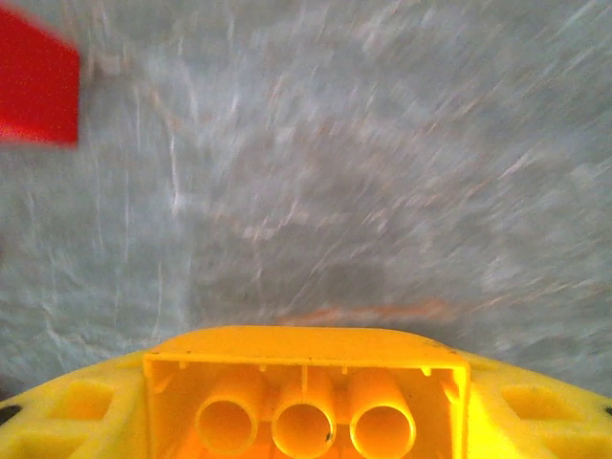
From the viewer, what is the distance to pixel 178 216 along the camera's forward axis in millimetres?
117

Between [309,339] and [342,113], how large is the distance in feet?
0.217

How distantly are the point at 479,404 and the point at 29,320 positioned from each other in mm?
136

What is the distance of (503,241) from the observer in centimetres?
10.7

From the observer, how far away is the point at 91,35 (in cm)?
11.9

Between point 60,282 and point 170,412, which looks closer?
point 170,412

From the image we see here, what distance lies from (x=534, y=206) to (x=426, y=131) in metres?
0.038

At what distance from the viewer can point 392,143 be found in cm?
11.0

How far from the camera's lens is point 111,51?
118 millimetres

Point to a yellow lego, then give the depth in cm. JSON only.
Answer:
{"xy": [304, 397], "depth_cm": 6.9}

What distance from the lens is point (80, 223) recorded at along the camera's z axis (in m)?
0.120

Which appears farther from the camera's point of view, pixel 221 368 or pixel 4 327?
pixel 4 327

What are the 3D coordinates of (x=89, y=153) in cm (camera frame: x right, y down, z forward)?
(-7.1, -2.4, 12.0)

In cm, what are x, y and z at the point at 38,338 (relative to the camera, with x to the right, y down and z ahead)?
(-9.0, 3.7, 12.2)

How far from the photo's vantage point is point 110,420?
0.061 meters

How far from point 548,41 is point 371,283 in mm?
86

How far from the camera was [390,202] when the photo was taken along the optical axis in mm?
111
